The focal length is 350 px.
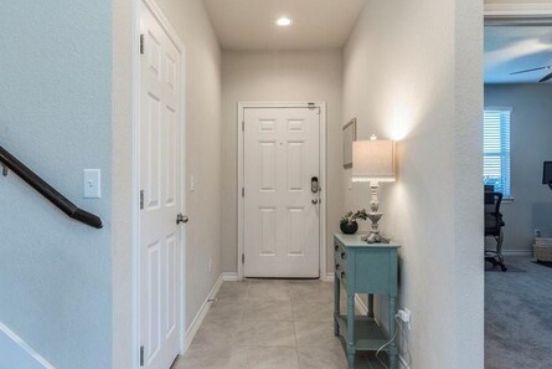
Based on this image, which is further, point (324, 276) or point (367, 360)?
point (324, 276)

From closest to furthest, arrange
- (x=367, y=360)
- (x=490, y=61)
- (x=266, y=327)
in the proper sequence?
(x=367, y=360), (x=266, y=327), (x=490, y=61)

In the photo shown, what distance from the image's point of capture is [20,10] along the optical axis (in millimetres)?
1372

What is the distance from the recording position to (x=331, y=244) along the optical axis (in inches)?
162

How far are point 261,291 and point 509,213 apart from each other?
4.33m

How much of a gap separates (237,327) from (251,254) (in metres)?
1.39

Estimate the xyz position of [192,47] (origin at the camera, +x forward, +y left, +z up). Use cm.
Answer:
(269, 65, 105)

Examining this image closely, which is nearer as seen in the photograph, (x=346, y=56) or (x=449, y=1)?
(x=449, y=1)

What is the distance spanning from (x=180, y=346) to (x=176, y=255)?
612 mm

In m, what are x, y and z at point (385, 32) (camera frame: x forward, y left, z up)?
(2.55, -0.77, 1.08)

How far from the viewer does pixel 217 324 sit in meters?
2.83

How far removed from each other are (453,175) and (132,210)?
1.43m

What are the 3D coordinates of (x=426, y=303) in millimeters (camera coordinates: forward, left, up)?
(1867, -763, -609)

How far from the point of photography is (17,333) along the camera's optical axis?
1380mm

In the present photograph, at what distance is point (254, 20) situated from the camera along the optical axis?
337 centimetres

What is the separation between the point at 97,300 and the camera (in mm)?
1375

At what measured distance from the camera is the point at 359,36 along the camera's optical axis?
10.9 ft

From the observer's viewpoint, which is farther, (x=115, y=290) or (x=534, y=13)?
(x=534, y=13)

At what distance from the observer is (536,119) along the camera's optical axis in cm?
569

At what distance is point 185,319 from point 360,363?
1.18 m

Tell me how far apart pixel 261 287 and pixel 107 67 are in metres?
2.96

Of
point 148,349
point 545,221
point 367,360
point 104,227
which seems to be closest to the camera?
point 104,227

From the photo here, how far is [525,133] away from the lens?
5709 mm
